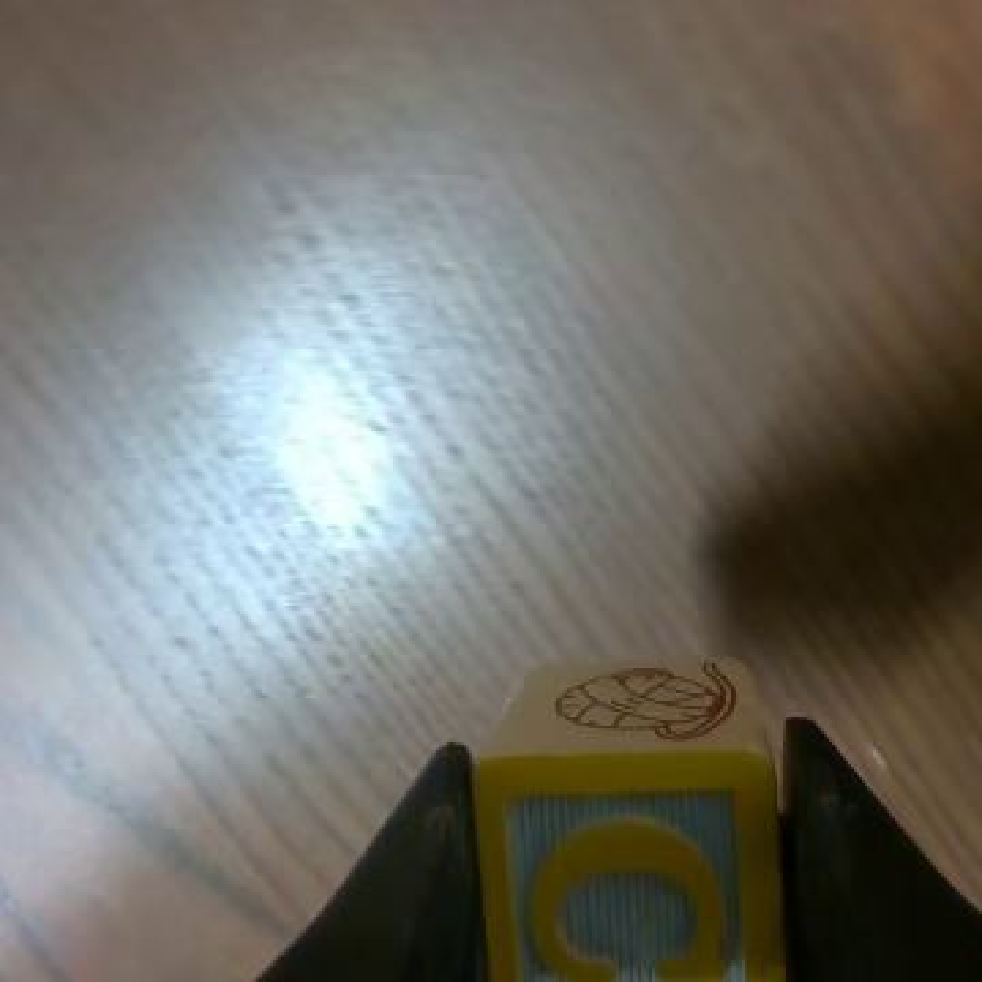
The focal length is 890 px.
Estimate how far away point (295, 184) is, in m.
0.135
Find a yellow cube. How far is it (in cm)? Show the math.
Location: (626, 767)
Edge pixels: (479, 829), (776, 820)
Size in pixels = √((776 − 479)² + (829 − 820)²) = 297 px
Actual size ≈ 2.8 cm
Depth = focal length × actual size ÷ size in pixels = 890 × 2.8 ÷ 297 = 8.4 cm
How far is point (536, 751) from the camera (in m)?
0.085
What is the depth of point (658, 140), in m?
0.123
